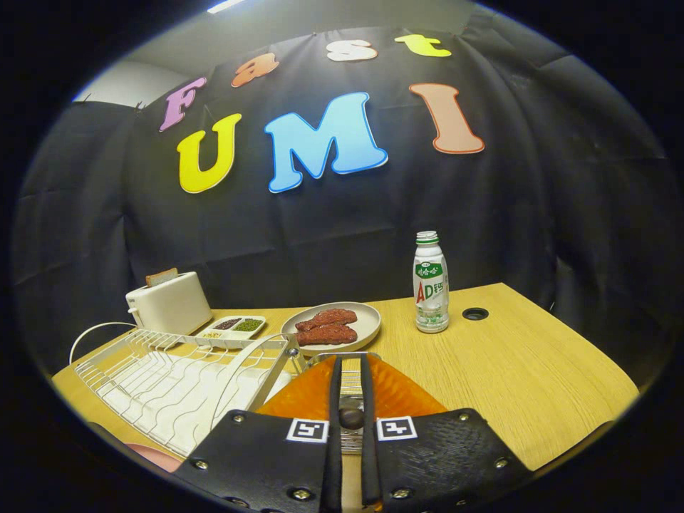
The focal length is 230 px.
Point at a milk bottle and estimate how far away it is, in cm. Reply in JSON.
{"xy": [429, 285], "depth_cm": 34.1}
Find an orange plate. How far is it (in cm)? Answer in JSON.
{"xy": [370, 335], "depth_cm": 35.8}
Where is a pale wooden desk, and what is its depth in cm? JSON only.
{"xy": [531, 370], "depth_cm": 19.9}
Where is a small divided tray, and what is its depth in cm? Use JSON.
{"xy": [235, 328], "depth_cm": 46.2}
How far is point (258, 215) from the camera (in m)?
0.599
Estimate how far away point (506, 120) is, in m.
0.434
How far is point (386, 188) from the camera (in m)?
0.535
